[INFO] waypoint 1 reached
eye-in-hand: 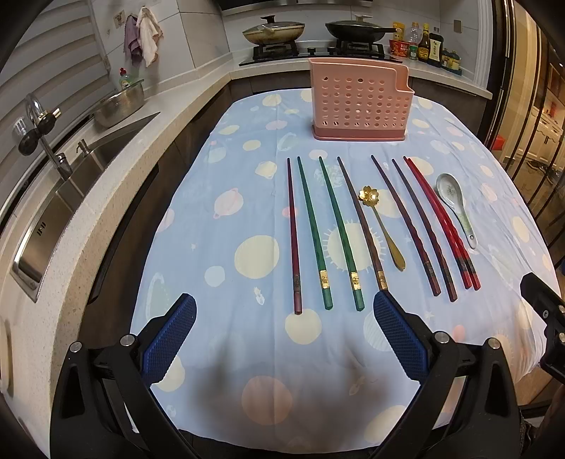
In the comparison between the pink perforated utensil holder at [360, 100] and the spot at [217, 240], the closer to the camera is the spot at [217, 240].
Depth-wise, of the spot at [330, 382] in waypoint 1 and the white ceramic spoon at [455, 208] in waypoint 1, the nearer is the spot at [330, 382] in waypoint 1.
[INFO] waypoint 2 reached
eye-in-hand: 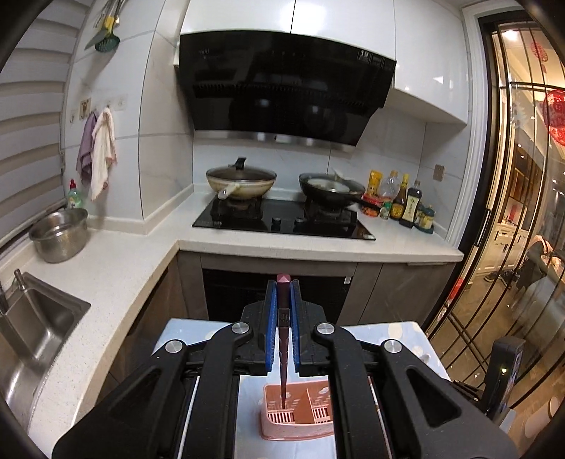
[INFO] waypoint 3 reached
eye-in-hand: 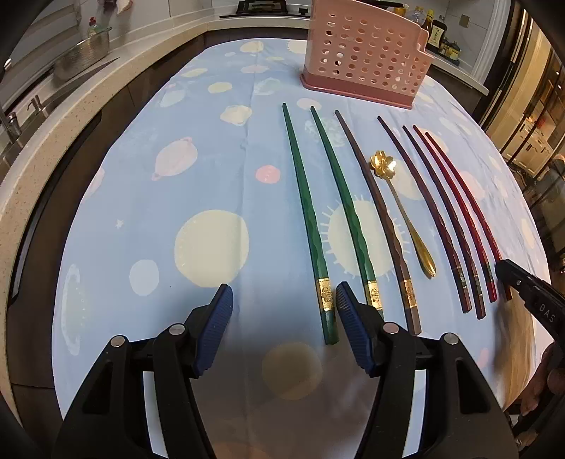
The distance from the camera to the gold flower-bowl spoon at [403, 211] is 0.162 m.
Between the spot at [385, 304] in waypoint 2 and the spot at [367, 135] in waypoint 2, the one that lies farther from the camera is the spot at [367, 135] in waypoint 2.
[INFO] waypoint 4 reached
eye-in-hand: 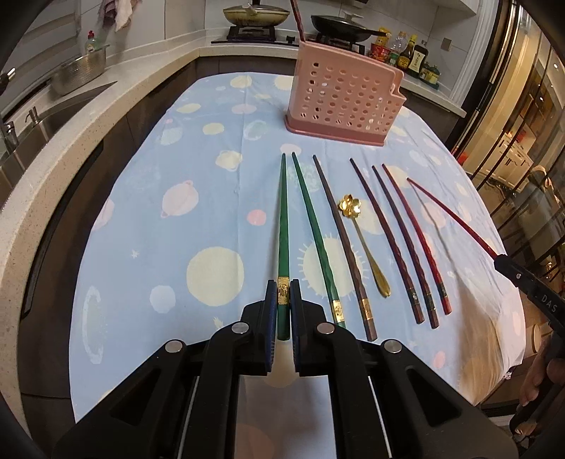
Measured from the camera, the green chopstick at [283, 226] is 0.202 m away.
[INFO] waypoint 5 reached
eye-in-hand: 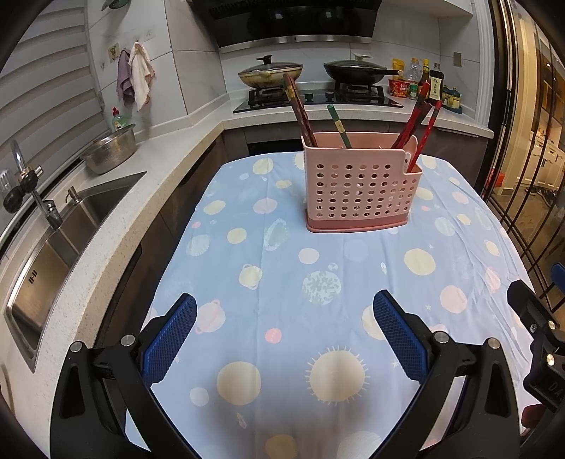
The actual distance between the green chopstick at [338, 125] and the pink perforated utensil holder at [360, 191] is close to 0.109 m.
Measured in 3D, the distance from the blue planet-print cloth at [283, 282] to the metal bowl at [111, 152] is 0.782 m.
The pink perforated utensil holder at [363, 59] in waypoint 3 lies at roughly 0.204 m from the camera.
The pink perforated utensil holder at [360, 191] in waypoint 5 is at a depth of 0.292 m.
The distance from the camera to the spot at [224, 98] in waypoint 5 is 1.088 m.
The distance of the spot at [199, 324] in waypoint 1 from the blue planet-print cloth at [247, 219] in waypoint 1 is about 0.139 m.
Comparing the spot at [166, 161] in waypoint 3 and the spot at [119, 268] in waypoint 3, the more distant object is the spot at [166, 161] in waypoint 3.
